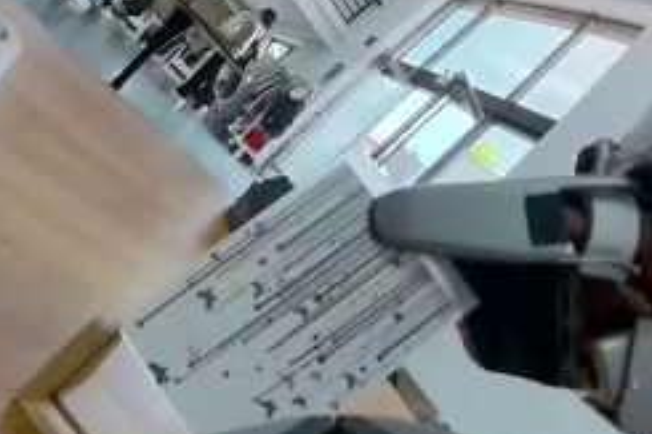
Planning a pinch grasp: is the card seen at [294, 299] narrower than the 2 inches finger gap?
No.

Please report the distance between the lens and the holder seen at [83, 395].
15.2 centimeters.

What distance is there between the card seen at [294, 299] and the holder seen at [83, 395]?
10.2 centimeters.

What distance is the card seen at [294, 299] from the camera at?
16.9 centimeters.

